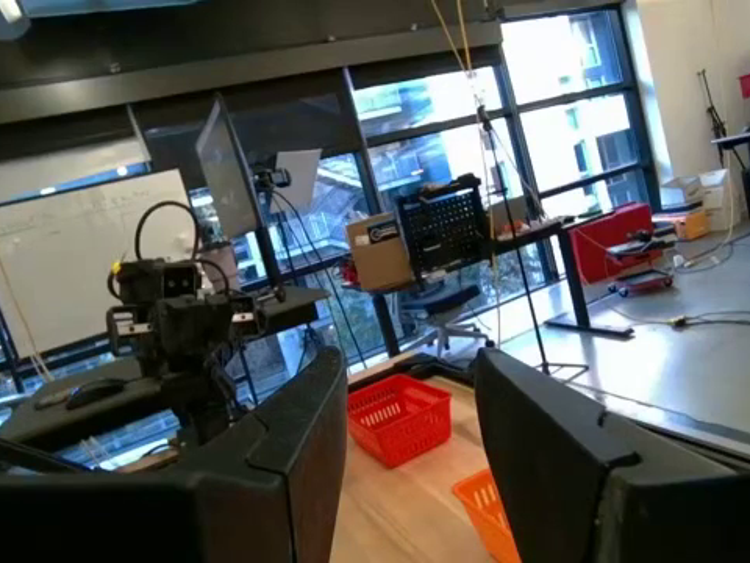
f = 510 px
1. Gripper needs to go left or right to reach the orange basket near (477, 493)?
right
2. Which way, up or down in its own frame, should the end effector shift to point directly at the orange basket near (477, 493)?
down
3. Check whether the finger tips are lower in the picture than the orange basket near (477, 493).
no
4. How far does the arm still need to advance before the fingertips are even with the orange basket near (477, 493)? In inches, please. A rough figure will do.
9 in
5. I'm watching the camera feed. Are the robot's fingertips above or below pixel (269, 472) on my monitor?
above
